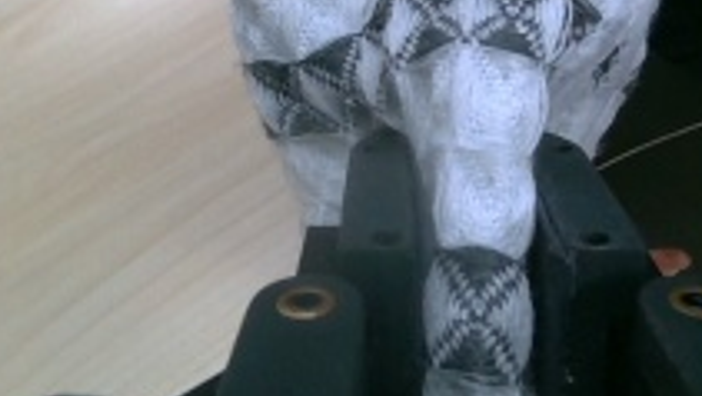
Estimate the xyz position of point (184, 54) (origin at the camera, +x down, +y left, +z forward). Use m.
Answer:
(-0.064, 0.073, 0.321)

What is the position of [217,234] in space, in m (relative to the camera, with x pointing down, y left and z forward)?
(0.014, 0.050, 0.282)

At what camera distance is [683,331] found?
63mm

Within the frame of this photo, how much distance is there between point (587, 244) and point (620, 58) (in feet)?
0.107

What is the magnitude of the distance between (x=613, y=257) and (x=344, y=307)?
28 millimetres

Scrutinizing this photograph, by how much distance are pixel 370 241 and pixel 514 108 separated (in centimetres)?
2.4

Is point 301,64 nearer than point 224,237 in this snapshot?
Yes

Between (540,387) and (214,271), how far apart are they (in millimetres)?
204

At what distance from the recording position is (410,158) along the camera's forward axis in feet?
0.296

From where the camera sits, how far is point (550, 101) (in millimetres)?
95

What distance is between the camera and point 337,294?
69 millimetres

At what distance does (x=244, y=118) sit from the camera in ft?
1.005

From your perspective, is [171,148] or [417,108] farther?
[171,148]

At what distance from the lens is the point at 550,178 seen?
0.283ft

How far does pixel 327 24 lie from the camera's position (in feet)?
0.313

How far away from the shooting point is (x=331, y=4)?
95mm

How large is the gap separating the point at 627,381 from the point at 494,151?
2.8cm

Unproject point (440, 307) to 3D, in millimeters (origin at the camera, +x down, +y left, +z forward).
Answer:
(12, -10, 81)

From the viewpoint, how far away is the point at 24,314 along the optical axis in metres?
0.266

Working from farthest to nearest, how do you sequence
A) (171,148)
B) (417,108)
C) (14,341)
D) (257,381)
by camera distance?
(171,148) → (14,341) → (417,108) → (257,381)

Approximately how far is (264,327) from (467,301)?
0.024 metres

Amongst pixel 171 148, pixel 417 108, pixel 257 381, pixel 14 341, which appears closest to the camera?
pixel 257 381

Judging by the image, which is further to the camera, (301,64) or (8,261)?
(8,261)
